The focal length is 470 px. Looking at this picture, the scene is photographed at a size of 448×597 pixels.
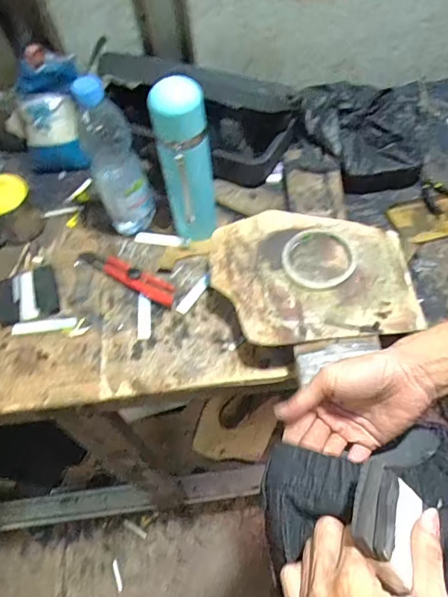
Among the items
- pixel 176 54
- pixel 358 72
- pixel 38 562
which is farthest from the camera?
pixel 38 562

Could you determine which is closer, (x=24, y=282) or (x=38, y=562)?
(x=24, y=282)

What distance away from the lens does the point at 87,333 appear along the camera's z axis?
0.648 metres

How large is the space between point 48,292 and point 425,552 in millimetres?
569

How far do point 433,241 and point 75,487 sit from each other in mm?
1204

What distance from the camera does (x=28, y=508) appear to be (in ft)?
4.484

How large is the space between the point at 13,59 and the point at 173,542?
48.12 inches

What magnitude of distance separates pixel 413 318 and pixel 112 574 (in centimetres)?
115.7

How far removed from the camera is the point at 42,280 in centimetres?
69.6

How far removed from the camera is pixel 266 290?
593 millimetres

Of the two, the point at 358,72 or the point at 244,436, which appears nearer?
the point at 358,72

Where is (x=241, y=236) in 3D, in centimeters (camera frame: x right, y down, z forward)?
(2.4, -8.6, 64.3)

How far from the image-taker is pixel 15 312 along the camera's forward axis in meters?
0.661

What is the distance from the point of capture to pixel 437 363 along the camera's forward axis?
16.38 inches

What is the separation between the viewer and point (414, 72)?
44.92 inches

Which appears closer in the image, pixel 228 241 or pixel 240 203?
pixel 228 241

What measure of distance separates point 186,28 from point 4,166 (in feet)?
1.353

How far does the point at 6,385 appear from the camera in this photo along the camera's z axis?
61.0 cm

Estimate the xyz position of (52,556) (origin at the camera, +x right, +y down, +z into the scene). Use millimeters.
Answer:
(-481, 723, 1309)

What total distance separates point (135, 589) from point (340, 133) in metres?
1.248

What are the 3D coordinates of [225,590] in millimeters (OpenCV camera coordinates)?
(3, 778, 1244)

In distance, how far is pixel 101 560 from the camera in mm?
1302

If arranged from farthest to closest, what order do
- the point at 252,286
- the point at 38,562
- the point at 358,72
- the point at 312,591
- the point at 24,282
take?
the point at 38,562, the point at 358,72, the point at 24,282, the point at 252,286, the point at 312,591
